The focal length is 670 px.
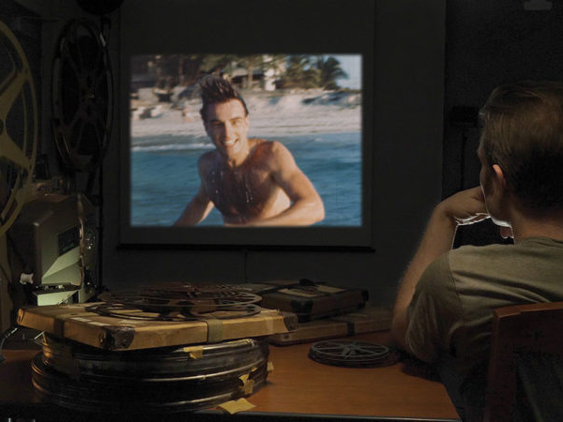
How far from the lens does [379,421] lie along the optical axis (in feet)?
3.02

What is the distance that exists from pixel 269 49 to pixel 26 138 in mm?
2825

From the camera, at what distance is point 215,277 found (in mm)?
4053

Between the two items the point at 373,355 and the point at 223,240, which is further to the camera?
the point at 223,240

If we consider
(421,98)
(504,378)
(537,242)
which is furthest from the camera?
(421,98)

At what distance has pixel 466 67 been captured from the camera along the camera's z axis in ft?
13.0

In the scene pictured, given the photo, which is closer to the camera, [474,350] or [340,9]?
[474,350]

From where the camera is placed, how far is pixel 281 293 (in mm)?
1561

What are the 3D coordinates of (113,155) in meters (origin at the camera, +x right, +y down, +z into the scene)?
(-1.04, -0.34, 4.11)

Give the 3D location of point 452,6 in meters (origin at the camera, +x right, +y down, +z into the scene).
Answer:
(1.02, -1.22, 3.95)

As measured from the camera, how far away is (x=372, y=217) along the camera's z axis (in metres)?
4.01

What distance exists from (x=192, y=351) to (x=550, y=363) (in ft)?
1.70

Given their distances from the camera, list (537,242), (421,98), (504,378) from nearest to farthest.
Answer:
(504,378) → (537,242) → (421,98)

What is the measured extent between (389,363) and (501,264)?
0.29 metres

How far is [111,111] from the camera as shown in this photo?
229 centimetres

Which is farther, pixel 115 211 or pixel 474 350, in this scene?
pixel 115 211

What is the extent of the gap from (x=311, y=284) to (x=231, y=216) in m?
2.47

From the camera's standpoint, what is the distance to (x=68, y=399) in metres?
0.96

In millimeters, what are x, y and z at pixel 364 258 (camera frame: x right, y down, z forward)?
(503, 287, 4025)

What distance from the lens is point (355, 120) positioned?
4.01m

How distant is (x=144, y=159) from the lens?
13.6ft

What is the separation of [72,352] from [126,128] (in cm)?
328

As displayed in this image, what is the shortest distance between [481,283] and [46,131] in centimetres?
336
